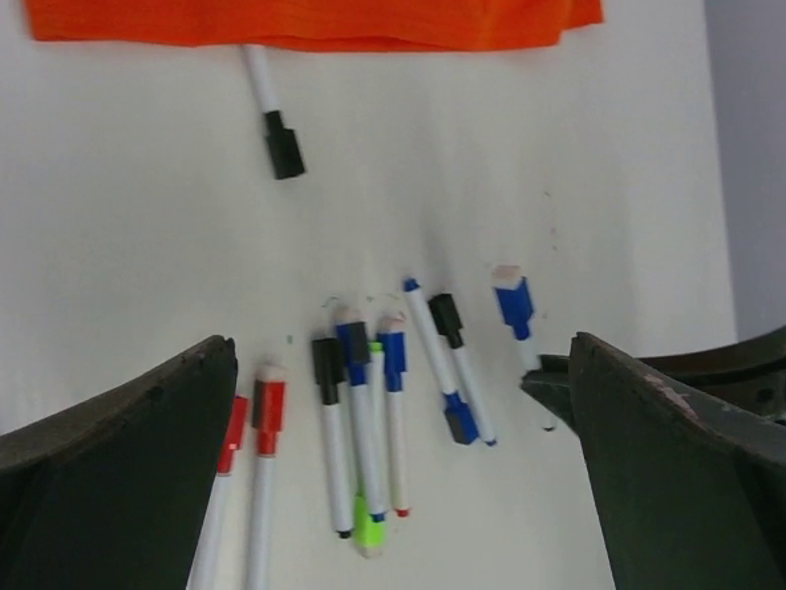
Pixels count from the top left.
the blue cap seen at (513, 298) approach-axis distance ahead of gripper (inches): 3.1
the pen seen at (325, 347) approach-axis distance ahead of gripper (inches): 3.0
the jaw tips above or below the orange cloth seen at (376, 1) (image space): below
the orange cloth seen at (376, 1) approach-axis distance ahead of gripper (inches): 9.6
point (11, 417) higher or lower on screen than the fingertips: lower
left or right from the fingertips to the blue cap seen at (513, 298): right
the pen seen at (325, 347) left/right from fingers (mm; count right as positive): -39
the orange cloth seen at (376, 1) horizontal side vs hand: left
